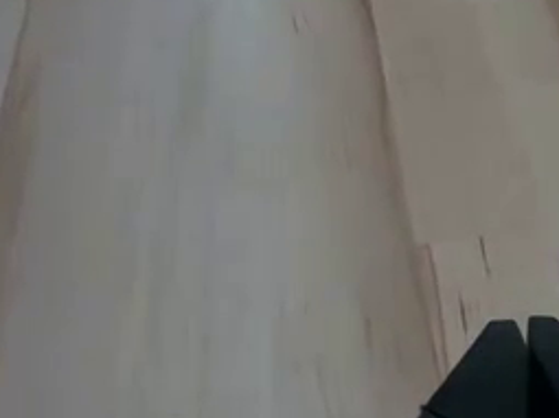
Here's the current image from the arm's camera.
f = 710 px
### What's the distance from my viewpoint to the spot at (270, 152)?
9.9 inches

### Depth estimate for the spot at (437, 167), please.
9.4 inches

### Report the point-to-point distance between the spot at (538, 226) and the spot at (270, 152).
3.7 inches

### how far away is the spot at (147, 322) from the camera in this shot
8.6 inches

### Now find how far the spot at (437, 167) is from the spot at (461, 228).
1.0 inches

